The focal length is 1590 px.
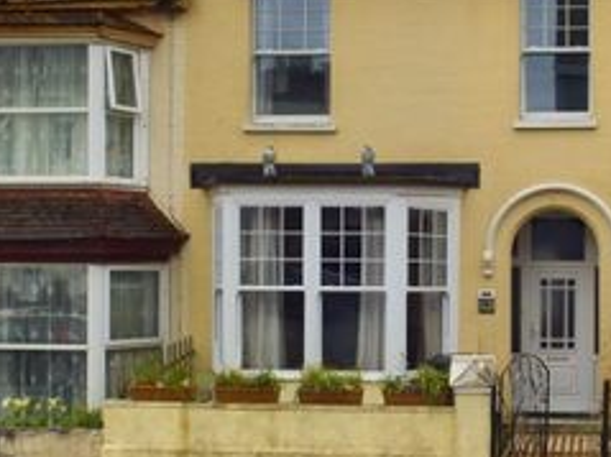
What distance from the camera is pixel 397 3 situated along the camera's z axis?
806 inches

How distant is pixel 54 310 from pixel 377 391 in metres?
4.90

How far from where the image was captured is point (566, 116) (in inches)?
792

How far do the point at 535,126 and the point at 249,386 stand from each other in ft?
18.4

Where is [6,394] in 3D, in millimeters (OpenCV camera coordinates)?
(-3759, 2089, 20130)

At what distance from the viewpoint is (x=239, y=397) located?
16984mm

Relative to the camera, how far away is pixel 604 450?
53.9 feet

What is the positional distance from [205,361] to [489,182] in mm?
4338

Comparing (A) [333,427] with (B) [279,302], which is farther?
(B) [279,302]

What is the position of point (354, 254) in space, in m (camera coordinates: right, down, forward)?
(0.61, 0.32, 19.86)

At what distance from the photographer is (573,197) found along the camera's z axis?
20.0 meters

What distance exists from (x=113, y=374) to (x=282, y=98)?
4.19 m

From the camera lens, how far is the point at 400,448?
16461 mm

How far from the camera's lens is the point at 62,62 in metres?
20.4

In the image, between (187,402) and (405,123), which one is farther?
(405,123)

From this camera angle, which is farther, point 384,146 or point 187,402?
point 384,146

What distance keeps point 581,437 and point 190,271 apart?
5.50m

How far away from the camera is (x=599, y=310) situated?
65.5 feet

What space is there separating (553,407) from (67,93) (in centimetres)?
749

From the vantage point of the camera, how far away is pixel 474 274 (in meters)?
20.2

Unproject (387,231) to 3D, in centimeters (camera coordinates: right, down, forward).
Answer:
(102, 3, 1967)
